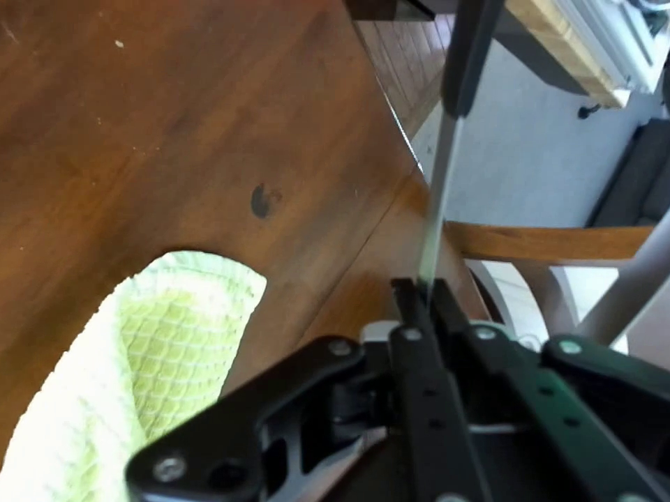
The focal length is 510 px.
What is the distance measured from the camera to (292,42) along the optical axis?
0.27m

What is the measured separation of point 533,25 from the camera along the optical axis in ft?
1.47

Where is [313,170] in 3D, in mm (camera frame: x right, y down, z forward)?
(-13, -49, 310)

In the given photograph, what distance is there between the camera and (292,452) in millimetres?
104

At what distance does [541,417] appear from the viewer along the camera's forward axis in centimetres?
9.0

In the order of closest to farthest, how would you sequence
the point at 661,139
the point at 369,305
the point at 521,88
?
the point at 369,305 < the point at 521,88 < the point at 661,139

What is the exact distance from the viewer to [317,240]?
331mm

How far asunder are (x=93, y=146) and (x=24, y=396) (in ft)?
0.37

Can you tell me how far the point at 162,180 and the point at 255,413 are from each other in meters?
0.17

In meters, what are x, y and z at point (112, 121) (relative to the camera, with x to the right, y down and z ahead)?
(-0.094, -0.055, 0.215)

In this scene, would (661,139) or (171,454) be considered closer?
(171,454)

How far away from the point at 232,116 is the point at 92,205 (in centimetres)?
8.2

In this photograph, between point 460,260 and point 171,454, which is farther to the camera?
point 460,260

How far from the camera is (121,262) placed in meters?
0.24

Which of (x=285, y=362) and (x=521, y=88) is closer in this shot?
(x=285, y=362)

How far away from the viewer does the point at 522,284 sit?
0.56 meters

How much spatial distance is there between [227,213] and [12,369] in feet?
0.40

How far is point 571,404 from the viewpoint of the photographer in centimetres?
9.4

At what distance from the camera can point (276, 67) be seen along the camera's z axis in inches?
10.62

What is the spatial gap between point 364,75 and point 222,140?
11.2 centimetres

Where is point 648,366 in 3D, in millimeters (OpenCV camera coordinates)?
(70, 26, 115)

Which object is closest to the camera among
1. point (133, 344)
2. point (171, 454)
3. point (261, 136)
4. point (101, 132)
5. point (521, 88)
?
point (171, 454)

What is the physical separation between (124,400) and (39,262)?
0.268 feet
